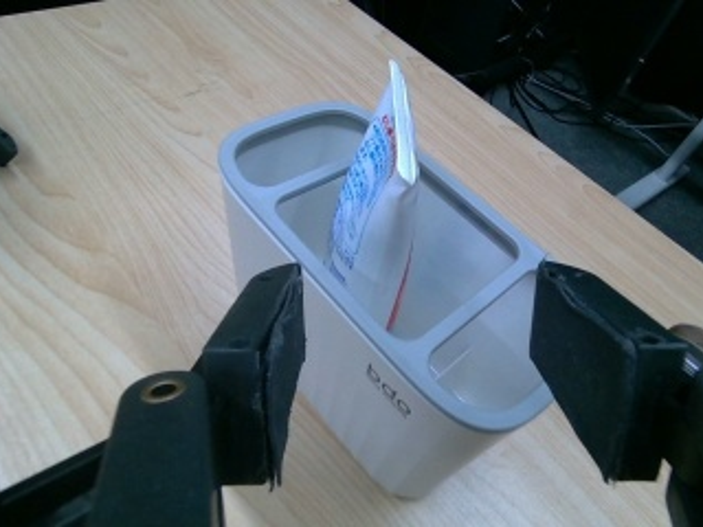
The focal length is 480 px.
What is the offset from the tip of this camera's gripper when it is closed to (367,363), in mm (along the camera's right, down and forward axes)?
(-10, 26, 44)

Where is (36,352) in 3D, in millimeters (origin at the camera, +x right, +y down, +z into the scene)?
(-156, 44, 245)

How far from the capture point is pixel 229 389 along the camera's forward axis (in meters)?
0.07

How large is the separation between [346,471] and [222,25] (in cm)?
41.0

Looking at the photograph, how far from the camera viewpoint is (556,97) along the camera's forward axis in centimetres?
173.8

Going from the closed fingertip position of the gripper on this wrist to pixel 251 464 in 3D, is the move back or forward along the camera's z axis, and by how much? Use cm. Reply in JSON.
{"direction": "back", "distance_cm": 4.0}

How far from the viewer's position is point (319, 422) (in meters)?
0.24

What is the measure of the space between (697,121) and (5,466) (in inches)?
84.73

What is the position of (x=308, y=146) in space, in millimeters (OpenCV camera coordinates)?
(-19, -52, 214)

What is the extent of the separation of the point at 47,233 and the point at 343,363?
0.21 meters

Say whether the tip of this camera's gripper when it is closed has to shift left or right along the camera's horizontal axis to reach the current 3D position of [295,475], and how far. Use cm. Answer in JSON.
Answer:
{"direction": "left", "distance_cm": 4.1}

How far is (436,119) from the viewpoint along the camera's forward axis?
16.16 inches

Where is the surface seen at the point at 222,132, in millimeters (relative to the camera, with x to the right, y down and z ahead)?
(-96, -98, 363)

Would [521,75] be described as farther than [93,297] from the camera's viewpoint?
Yes

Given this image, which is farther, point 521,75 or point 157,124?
point 521,75

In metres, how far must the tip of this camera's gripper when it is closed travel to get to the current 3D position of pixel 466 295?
0.10

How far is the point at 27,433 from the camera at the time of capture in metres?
0.22

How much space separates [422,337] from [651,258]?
0.29 metres

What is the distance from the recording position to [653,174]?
148.0 cm

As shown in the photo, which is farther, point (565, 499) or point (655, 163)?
point (655, 163)

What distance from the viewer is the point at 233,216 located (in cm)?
18.9

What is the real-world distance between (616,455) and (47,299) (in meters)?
0.28

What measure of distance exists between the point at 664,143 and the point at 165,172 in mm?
1821

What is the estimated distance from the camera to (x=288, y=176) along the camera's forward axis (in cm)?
21.7

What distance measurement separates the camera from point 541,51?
5.844 feet

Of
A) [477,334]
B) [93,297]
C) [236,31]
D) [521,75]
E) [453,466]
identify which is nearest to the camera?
[453,466]

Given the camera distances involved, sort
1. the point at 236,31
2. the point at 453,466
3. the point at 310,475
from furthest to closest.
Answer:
the point at 236,31, the point at 310,475, the point at 453,466
